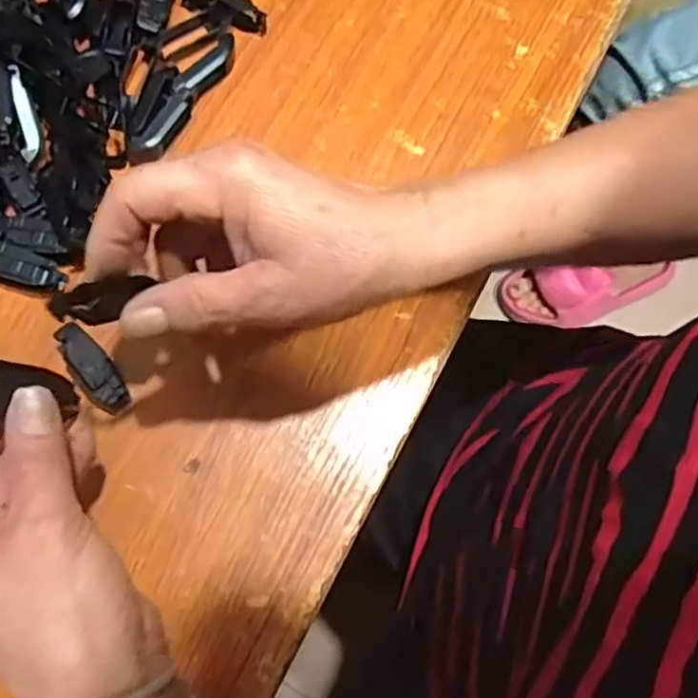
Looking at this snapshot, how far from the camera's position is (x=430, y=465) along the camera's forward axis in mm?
497

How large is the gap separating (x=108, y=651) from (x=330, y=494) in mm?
140

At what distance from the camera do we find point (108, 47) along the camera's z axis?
39.3cm

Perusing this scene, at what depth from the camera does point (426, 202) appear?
284mm

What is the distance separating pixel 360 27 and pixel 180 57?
0.355ft

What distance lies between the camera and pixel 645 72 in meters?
0.648

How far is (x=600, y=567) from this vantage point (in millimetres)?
269

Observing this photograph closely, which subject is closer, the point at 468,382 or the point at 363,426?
the point at 363,426

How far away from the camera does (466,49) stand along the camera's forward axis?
0.425 meters

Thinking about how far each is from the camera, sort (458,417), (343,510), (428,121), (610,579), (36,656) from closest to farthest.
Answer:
(36,656) < (610,579) < (343,510) < (428,121) < (458,417)

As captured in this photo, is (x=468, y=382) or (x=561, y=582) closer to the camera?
(x=561, y=582)

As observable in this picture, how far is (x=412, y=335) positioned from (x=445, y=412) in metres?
0.137

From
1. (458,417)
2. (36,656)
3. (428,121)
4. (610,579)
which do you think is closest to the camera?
(36,656)

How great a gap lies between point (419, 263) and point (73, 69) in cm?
22.5

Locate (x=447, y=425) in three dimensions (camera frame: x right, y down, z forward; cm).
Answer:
(6.6, 5.2, 49.7)

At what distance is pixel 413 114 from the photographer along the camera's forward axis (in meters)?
0.412

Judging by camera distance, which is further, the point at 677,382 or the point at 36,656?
the point at 677,382

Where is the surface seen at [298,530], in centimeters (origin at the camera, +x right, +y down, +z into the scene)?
(-2.5, 8.8, 34.5)

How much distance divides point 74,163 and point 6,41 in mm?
82

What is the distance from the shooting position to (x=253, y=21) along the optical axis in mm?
420

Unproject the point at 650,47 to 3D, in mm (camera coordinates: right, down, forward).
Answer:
(259, -261, 648)

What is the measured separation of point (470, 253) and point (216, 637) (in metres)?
0.208

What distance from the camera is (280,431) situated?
35.7 centimetres
